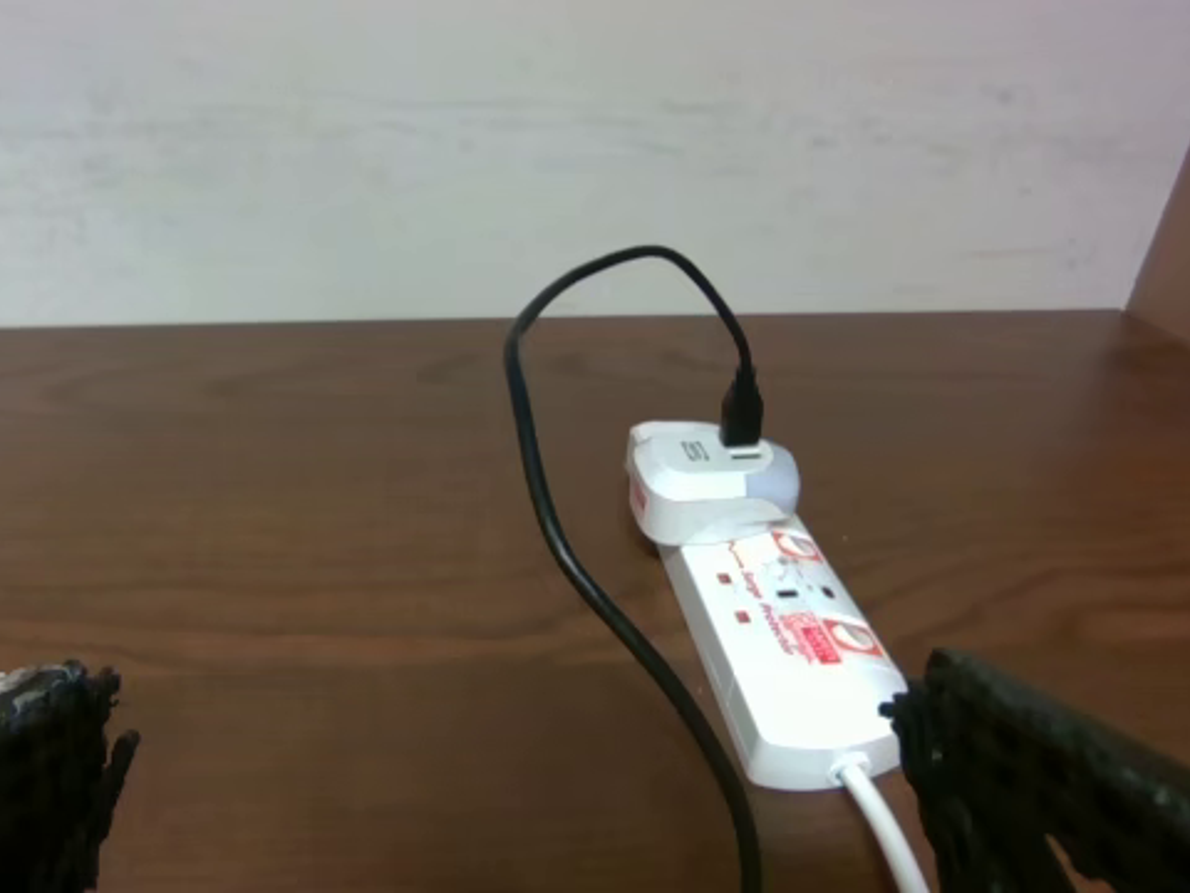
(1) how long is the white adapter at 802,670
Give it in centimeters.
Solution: Best guess, 14.9 cm.
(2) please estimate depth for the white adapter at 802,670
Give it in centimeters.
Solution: I'd say 28.7 cm.
